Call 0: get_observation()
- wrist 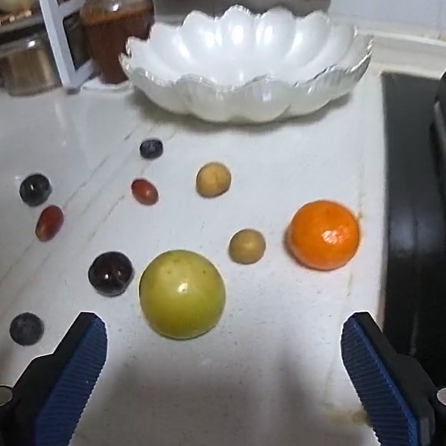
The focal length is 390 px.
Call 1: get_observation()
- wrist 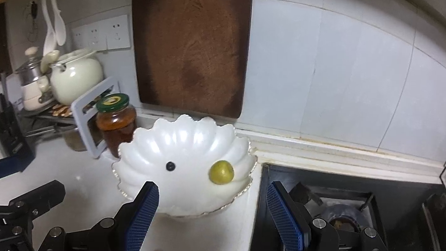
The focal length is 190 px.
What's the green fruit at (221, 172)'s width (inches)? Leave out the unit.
2.0

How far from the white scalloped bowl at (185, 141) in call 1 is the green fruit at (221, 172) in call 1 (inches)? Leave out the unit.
6.0

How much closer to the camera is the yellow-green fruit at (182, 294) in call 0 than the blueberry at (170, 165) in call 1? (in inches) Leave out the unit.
8.4

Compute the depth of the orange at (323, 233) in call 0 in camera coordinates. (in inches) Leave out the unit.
8.8

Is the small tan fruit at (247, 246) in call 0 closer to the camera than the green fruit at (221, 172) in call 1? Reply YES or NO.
YES

